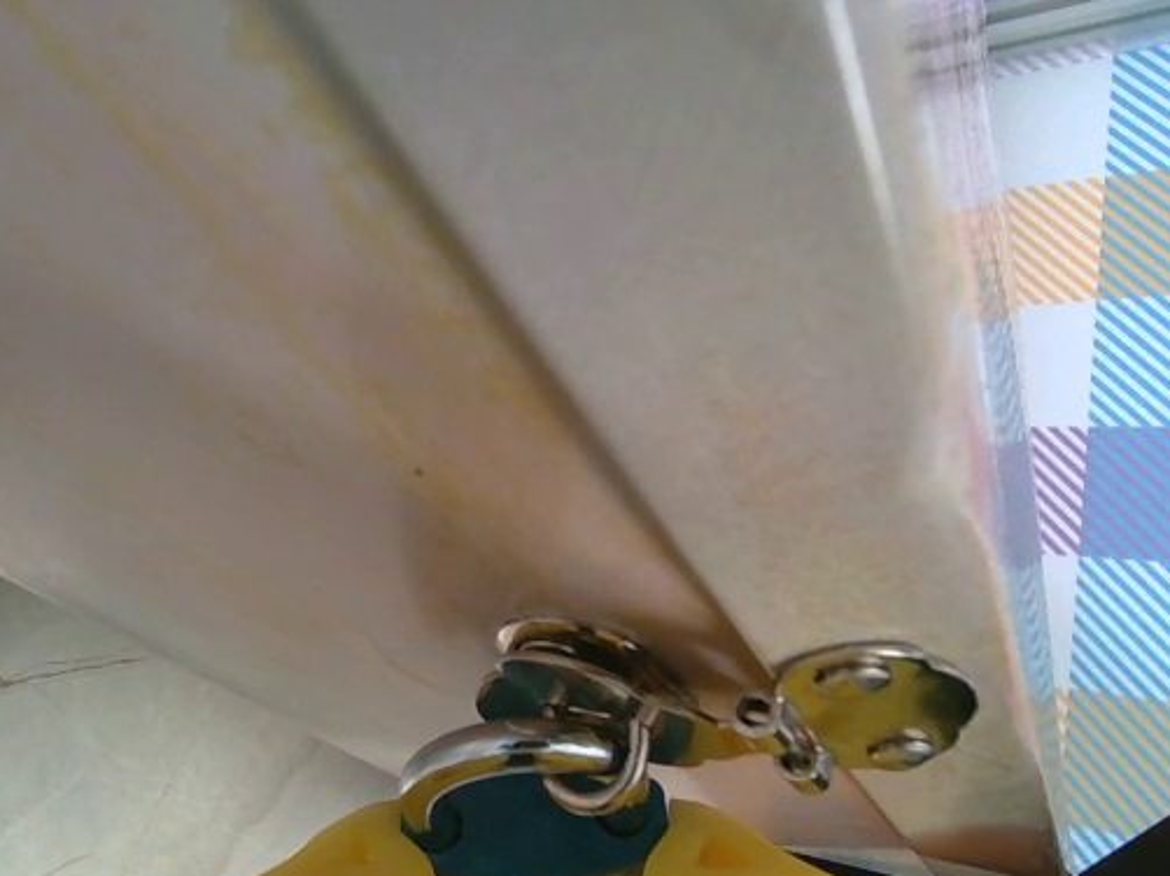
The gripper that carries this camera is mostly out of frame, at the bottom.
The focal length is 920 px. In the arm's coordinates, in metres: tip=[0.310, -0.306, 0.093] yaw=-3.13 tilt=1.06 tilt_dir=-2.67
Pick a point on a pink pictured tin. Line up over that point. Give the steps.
Pink pictured tin: pixel (574, 264)
Going straight down, the gripper lands at: (117, 757)
Gap right in the picture ≈ -0.040 m (measured in the arm's xy plane; from this camera angle, the point appears right of the landing spot)
Gap up in the picture ≈ 0.049 m
Picture right, in the arm's axes = (cos(yaw), sin(yaw)) = (cos(-3.13), sin(-3.13)) = (-1.000, -0.012)
Picture up, in the arm's axes = (-sin(yaw), cos(yaw)) = (0.012, -1.000)
Move = gap right · picture right + gap up · picture up = -0.040 · (-1.000, -0.012) + 0.049 · (0.012, -1.000) = (0.041, -0.049) m
Goal = tip + move = (0.310, -0.306) + (0.041, -0.049) = (0.351, -0.355) m
Length of the move = √(0.041² + (-0.049)²) = 0.064 m
Lined up already (within 0.02 m)? 0.064 ≥ 0.02, so no
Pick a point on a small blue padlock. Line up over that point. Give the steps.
Small blue padlock: pixel (527, 828)
Going straight down, the gripper lands at: (117, 757)
Gap right in the picture ≈ -0.010 m (measured in the arm's xy plane; from this camera angle, the point appears right of the landing spot)
Gap up in the picture ≈ 0.008 m (measured in the arm's xy plane; from this camera angle, the point appears below the landing spot)
Picture right, in the arm's axes = (cos(yaw), sin(yaw)) = (cos(-3.13), sin(-3.13)) = (-1.000, -0.012)
Picture up, in the arm's axes = (-sin(yaw), cos(yaw)) = (0.012, -1.000)
Move = gap right · picture right + gap up · picture up = -0.010 · (-1.000, -0.012) + 0.008 · (0.012, -1.000) = (0.010, -0.008) m
Goal = tip + move = (0.310, -0.306) + (0.010, -0.008) = (0.320, -0.314) m
Length of the move = √(0.010² + (-0.008)²) = 0.013 m
Lined up already (within 0.02 m)? 0.013 < 0.02, so yes
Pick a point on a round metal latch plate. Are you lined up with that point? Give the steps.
Round metal latch plate: pixel (877, 702)
Going straight down, the gripper lands at: (117, 757)
Gap right in the picture ≈ -0.006 m (measured in the arm's xy plane; from this camera angle, the point appears right of the landing spot)
Gap up in the picture ≈ 0.022 m
Picture right, in the arm's axes = (cos(yaw), sin(yaw)) = (cos(-3.13), sin(-3.13)) = (-1.000, -0.012)
Picture up, in the arm's axes = (-sin(yaw), cos(yaw)) = (0.012, -1.000)
Move = gap right · picture right + gap up · picture up = -0.006 · (-1.000, -0.012) + 0.022 · (0.012, -1.000) = (0.006, -0.022) m
Goal = tip + move = (0.310, -0.306) + (0.006, -0.022) = (0.316, -0.328) m
Length of the move = √(0.006² + (-0.022)²) = 0.023 m
Lined up (within 0.02 m)? 0.023 ≥ 0.02, so no
